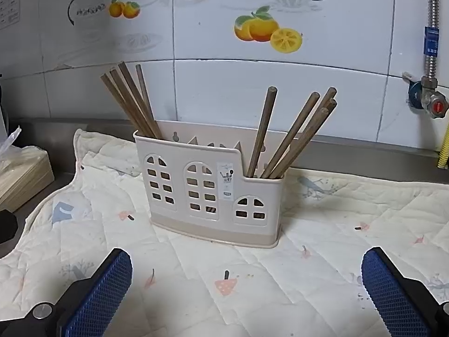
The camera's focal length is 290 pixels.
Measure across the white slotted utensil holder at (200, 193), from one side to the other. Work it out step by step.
Real size ≈ 15.5 cm
Edge pixels: (201, 237), (211, 125)
Size in pixels = √((211 - 201)² + (237 - 125)²) = 112 px
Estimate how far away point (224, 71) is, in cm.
42.1
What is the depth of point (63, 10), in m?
0.41
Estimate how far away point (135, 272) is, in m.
0.33
